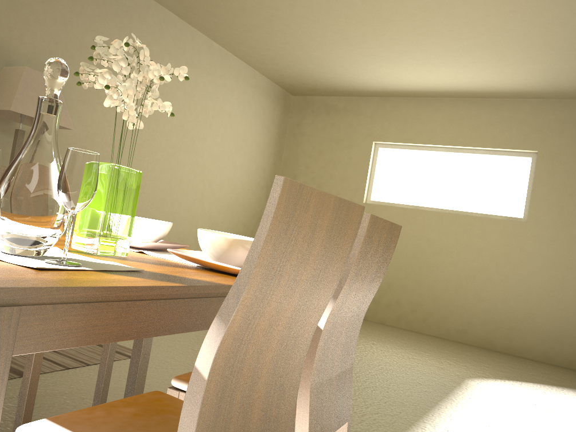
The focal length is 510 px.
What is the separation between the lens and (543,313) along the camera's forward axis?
5.70 metres

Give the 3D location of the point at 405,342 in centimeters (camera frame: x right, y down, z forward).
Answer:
(126, 136, 547)

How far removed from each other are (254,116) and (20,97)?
3.65 metres

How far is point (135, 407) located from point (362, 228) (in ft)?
2.25

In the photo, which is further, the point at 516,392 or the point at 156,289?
the point at 516,392

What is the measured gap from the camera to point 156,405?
1.19 meters

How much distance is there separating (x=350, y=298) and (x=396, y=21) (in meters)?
3.85

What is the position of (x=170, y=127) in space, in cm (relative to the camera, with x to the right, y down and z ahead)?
(-126, -95, 543)

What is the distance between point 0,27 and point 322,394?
12.4 ft

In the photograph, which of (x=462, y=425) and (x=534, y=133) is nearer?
(x=462, y=425)

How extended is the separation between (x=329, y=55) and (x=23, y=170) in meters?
5.09

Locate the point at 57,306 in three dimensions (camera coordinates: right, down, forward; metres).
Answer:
(-0.36, 0.14, 0.80)

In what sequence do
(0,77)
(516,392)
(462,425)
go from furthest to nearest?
(516,392)
(0,77)
(462,425)

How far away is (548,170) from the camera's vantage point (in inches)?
230

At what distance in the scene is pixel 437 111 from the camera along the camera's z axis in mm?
6531

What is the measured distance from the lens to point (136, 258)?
4.80 feet

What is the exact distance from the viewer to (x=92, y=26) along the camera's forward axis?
4.45 m

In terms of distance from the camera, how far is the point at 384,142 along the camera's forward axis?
22.4 feet

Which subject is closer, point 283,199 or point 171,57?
point 283,199

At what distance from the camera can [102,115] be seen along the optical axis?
15.3ft

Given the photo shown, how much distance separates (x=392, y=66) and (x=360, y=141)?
143cm

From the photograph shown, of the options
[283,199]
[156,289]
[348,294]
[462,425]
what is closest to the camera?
[283,199]

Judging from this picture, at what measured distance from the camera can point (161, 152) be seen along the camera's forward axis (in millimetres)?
5371
